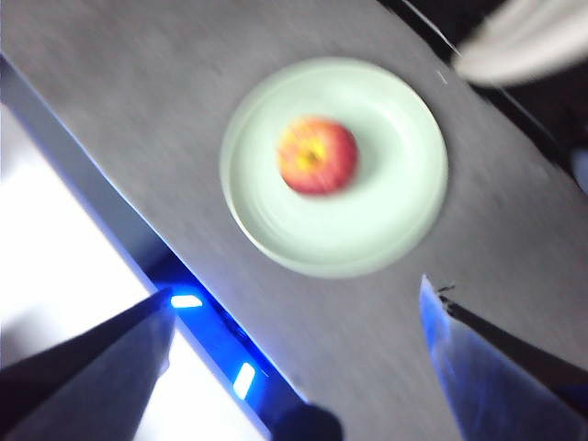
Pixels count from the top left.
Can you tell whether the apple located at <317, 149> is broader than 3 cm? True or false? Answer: True.
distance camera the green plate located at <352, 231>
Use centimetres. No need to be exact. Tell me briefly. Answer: Approximately 38 cm.
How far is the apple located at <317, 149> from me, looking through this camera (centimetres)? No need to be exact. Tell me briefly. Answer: Approximately 33 cm.
